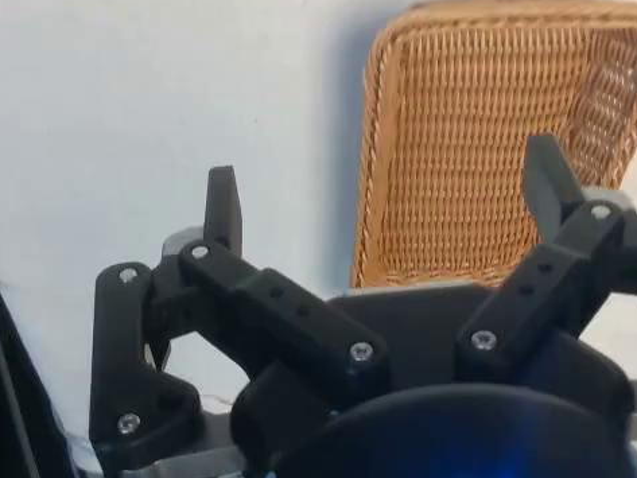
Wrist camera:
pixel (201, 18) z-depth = 568 mm
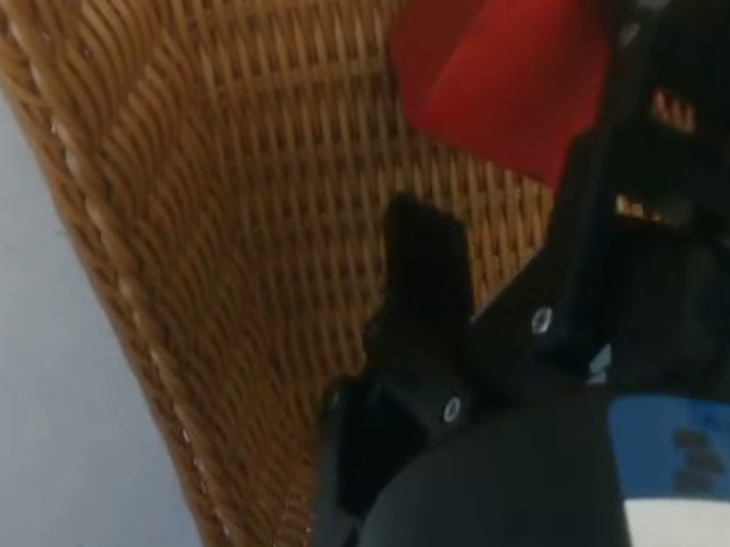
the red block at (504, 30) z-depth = 234 mm
